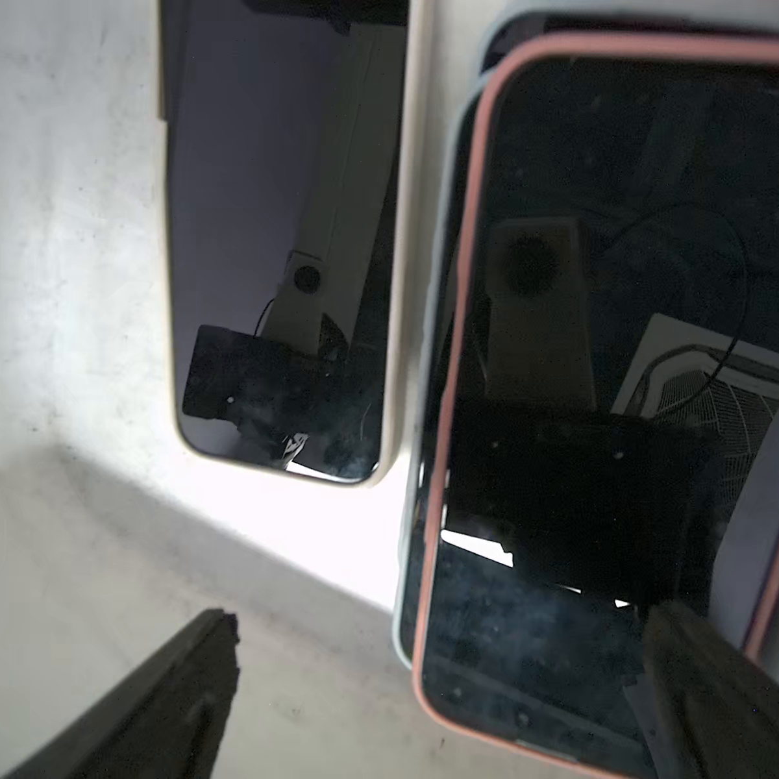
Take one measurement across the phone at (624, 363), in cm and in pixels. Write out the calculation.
True size ≈ 16.1 cm
Endpoints: (500, 743), (731, 38)
Apparent size = √((731 − 500)² + (743 − 38)²) = 742 px
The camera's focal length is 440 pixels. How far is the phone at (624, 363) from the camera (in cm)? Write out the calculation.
Depth = focal length × true size ÷ apparent size = 440 × 16.1 ÷ 742 = 9.5 cm
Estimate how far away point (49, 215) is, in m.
0.154
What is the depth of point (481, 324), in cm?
10.4
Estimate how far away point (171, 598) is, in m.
0.165
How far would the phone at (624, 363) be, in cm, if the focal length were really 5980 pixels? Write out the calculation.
Depth = focal length × true size ÷ apparent size = 5980 × 16.1 ÷ 742 = 129.8 cm
